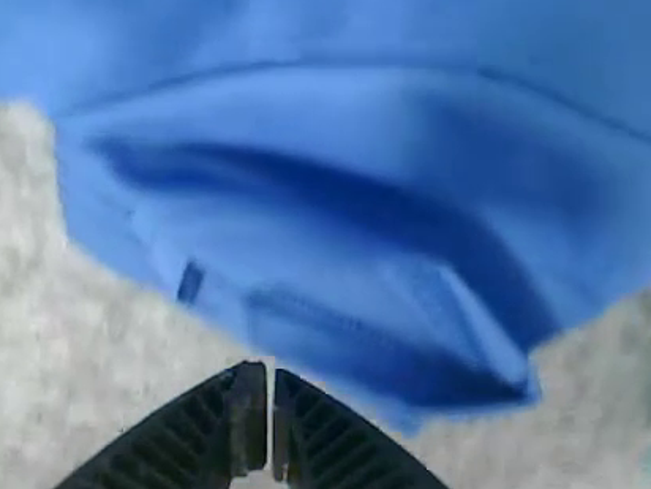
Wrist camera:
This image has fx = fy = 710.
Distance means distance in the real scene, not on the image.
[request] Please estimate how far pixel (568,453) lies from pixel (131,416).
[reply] 5 in
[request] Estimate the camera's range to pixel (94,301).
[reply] 7 in
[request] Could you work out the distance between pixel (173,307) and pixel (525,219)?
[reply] 4 in
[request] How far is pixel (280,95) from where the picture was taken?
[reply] 6 in
